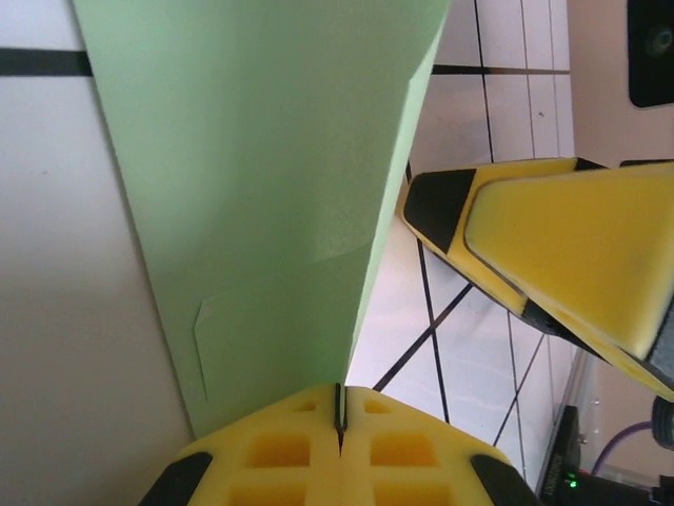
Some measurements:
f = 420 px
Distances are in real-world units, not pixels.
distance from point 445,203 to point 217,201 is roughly 7.6 cm
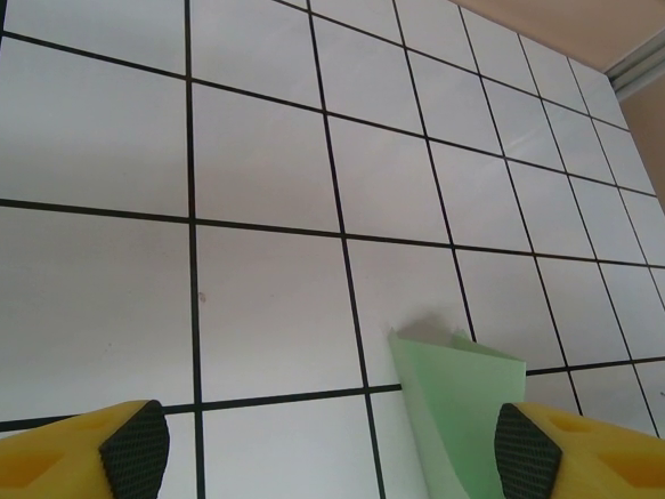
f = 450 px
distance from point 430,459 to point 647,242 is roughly 42.3 cm
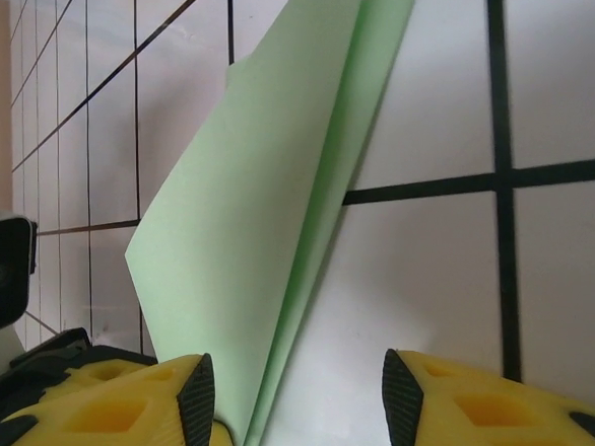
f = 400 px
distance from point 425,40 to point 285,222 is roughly 6.0 cm
